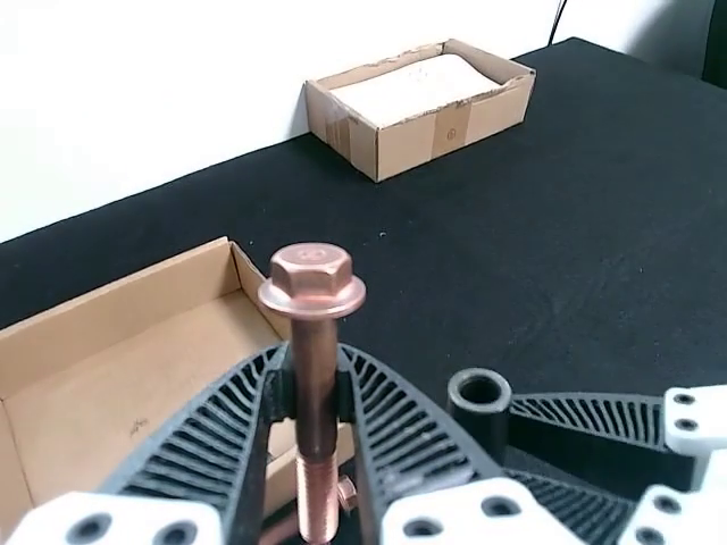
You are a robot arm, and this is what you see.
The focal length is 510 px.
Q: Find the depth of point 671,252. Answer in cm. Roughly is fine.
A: 43 cm.
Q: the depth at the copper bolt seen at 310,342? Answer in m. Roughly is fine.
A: 0.11 m.
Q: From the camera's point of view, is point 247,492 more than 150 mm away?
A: No.
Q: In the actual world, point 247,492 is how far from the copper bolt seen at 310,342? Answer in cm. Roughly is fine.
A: 3 cm.
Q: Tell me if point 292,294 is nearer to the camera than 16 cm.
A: Yes.
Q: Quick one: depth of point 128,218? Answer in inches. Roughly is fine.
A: 20 in.
